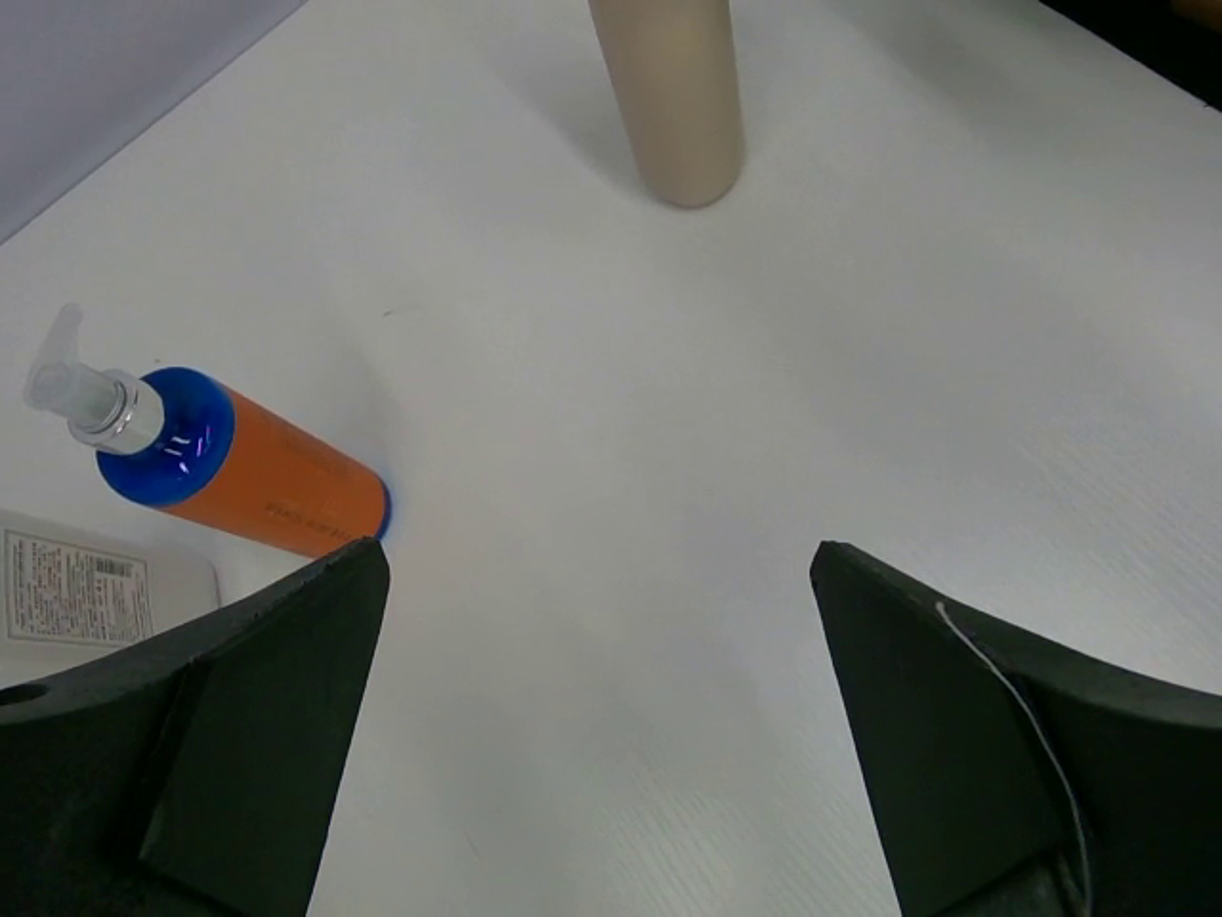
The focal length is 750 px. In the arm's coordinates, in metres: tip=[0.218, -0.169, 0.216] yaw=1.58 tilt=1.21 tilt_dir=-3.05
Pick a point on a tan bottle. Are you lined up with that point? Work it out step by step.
Tan bottle: at (669, 48)
Spot straight below the gripper: (710, 653)
Gap right in the picture ≈ 0.003 m
Gap up in the picture ≈ 0.244 m
Picture right, in the arm's axes = (cos(yaw), sin(yaw)) = (cos(1.58), sin(1.58)) = (-0.009, 1.000)
Picture up, in the arm's axes = (-sin(yaw), cos(yaw)) = (-1.000, -0.009)
Move = gap right · picture right + gap up · picture up = 0.003 · (-0.009, 1.000) + 0.244 · (-1.000, -0.009) = (-0.244, 0.001) m
Target = tip + move = (0.218, -0.169) + (-0.244, 0.001) = (-0.026, -0.168) m
Distance to move = √((-0.244)² + 0.001²) = 0.244 m
Lined up (within 0.02 m)? 0.244 ≥ 0.02, so no
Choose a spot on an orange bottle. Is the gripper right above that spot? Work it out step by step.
Orange bottle: at (188, 447)
Spot straight below the gripper: (710, 653)
Gap right in the picture ≈ -0.178 m
Gap up in the picture ≈ 0.066 m
Picture right, in the arm's axes = (cos(yaw), sin(yaw)) = (cos(1.58), sin(1.58)) = (-0.009, 1.000)
Picture up, in the arm's axes = (-sin(yaw), cos(yaw)) = (-1.000, -0.009)
Move = gap right · picture right + gap up · picture up = -0.178 · (-0.009, 1.000) + 0.066 · (-1.000, -0.009) = (-0.064, -0.179) m
Target = tip + move = (0.218, -0.169) + (-0.064, -0.179) = (0.154, -0.348) m
Distance to move = √((-0.064)² + (-0.179)²) = 0.190 m
Lined up (within 0.02 m)? 0.190 ≥ 0.02, so no
